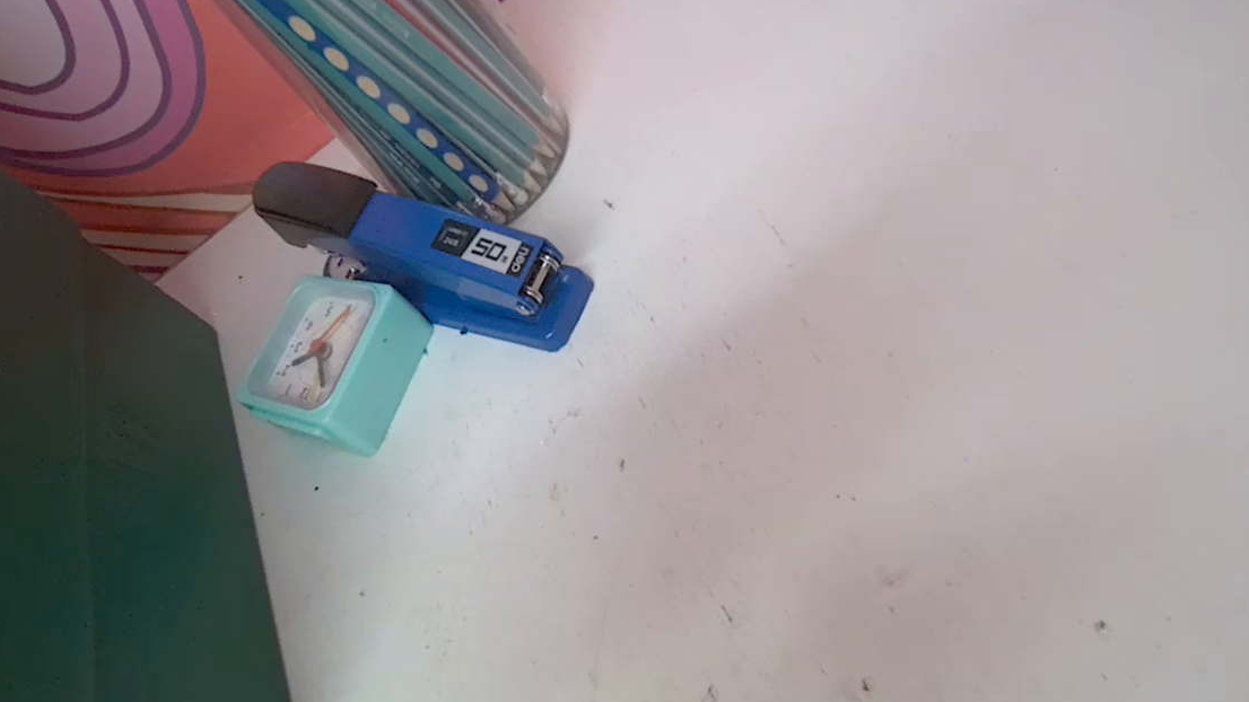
To place the dark green shoebox at the small teal clock, the robot would have to move it horizontally to the right in the image.
toward the small teal clock, the camera-relative depth direction for the dark green shoebox: farther
Vertical direction in the photo, the small teal clock to the dark green shoebox: down.
